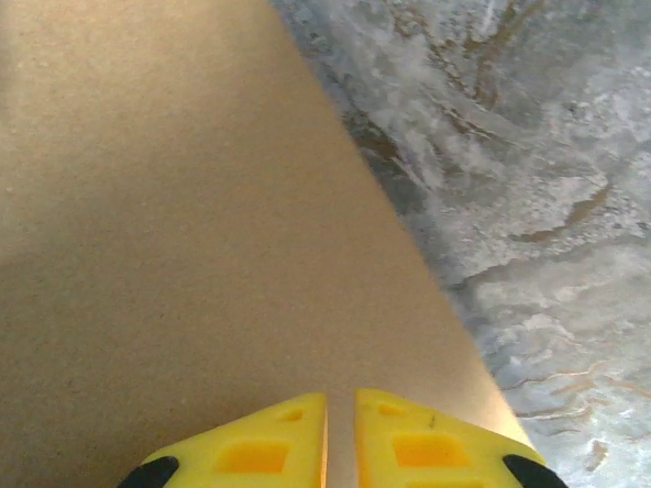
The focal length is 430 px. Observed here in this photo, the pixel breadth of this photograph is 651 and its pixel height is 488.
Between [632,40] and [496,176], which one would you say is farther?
[496,176]

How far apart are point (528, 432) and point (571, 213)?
0.12 meters

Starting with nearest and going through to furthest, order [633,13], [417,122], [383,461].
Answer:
[383,461], [633,13], [417,122]

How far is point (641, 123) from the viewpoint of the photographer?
11.8 centimetres

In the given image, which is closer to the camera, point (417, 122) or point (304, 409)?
point (304, 409)

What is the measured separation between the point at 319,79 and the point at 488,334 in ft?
0.45

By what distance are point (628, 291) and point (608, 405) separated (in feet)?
0.19

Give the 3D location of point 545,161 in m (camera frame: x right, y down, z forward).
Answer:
(0.073, -0.027, 0.140)

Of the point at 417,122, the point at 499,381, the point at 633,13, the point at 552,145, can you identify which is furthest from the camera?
the point at 499,381

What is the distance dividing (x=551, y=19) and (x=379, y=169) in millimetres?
85

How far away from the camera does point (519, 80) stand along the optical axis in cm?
13.3

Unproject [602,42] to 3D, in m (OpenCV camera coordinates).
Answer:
(0.075, -0.055, 0.115)

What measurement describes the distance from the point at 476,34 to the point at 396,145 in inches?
2.04

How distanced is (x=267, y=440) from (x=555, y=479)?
4.3 cm

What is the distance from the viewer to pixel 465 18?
0.441ft

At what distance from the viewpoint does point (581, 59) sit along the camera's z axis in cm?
12.0

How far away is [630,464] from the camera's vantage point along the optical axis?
6.97 inches

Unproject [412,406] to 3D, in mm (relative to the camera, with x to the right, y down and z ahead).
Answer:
(17, 31, 81)

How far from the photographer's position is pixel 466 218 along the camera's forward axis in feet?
0.56

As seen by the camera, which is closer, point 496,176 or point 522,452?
point 522,452

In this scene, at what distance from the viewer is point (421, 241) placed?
19.2 centimetres

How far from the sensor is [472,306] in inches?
7.52

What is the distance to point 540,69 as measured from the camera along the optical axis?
0.13 meters
